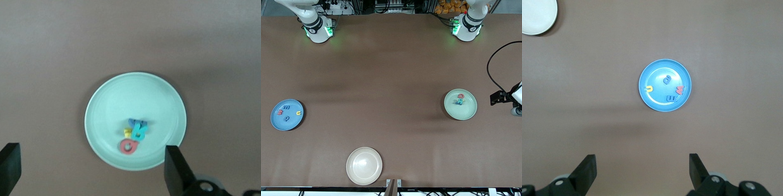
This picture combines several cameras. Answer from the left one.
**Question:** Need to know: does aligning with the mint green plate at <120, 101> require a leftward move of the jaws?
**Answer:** No.

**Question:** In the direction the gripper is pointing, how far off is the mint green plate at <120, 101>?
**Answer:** About 0.332 m.

